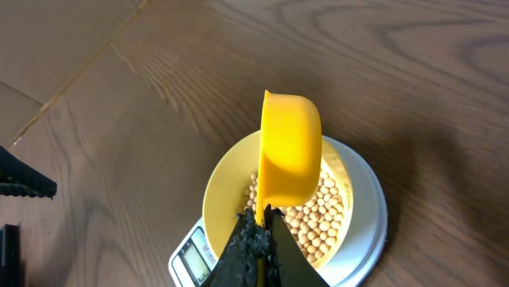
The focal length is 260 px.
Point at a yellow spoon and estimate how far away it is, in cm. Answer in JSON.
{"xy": [290, 138], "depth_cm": 10.8}
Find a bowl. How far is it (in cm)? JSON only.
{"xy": [231, 180], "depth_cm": 23.5}
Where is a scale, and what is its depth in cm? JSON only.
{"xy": [193, 259], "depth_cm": 27.0}
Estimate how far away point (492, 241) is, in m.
0.184
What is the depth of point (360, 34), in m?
0.329
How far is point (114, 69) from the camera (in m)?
0.646
